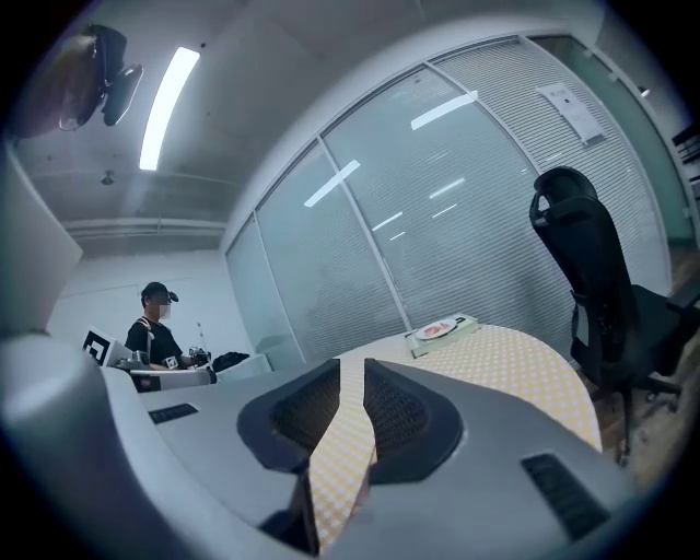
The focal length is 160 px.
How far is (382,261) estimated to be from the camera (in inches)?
40.41

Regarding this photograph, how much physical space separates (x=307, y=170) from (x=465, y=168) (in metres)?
1.182

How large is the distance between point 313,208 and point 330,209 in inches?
7.03

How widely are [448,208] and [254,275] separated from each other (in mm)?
1971

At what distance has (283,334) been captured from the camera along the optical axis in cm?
161.1

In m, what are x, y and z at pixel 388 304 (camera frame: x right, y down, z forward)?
(0.236, 0.161, 1.038)

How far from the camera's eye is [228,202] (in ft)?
6.495

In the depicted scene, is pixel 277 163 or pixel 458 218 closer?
pixel 458 218

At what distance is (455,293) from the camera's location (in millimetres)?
835

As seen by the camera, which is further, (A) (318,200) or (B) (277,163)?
(B) (277,163)

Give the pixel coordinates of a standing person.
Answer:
[159, 328]

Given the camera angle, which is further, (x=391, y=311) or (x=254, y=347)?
(x=254, y=347)

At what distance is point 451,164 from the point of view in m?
0.746

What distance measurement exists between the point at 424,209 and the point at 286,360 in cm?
191.1

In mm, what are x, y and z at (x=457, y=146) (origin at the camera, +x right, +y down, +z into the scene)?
(610, -772, 704)

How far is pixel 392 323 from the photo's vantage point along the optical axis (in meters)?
1.039

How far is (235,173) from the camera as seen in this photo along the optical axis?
1.801 meters

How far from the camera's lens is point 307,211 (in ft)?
4.199
